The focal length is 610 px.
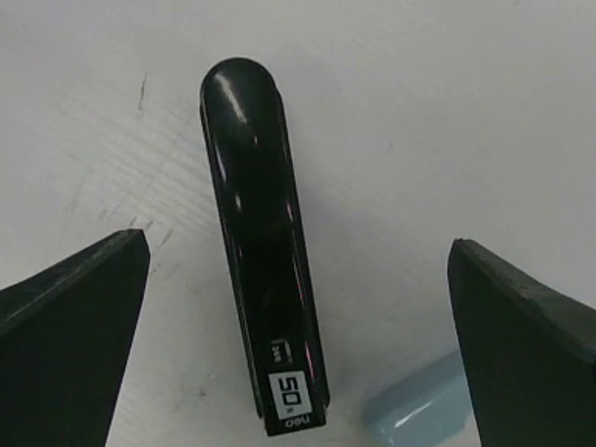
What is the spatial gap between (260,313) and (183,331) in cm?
5.7

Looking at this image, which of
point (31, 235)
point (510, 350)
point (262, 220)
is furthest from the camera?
point (31, 235)

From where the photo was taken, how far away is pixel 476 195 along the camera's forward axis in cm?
27.7

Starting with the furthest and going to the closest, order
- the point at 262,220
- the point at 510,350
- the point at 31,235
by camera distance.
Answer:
the point at 31,235 > the point at 262,220 > the point at 510,350

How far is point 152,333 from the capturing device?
270mm

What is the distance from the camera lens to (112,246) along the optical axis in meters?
0.132

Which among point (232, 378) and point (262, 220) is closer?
point (262, 220)

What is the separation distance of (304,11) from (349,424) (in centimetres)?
18.6

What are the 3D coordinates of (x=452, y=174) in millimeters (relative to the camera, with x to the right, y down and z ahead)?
(71, -23, 276)

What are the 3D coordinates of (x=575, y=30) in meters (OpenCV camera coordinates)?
(0.132, -0.092, 0.279)

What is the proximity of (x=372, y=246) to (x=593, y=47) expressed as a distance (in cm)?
14.3

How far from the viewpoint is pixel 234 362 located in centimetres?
27.1

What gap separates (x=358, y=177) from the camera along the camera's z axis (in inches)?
10.79

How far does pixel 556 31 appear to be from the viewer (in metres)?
0.278

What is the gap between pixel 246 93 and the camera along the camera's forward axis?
0.216 m

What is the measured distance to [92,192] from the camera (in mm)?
269

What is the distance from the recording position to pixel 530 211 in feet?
0.911

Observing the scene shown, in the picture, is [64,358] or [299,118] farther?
[299,118]

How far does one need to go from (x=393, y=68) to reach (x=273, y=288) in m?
0.118

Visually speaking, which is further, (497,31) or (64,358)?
(497,31)

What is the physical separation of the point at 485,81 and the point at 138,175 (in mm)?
164

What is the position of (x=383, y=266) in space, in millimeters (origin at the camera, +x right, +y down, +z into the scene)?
(38, 19, 275)

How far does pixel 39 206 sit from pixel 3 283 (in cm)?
3.6
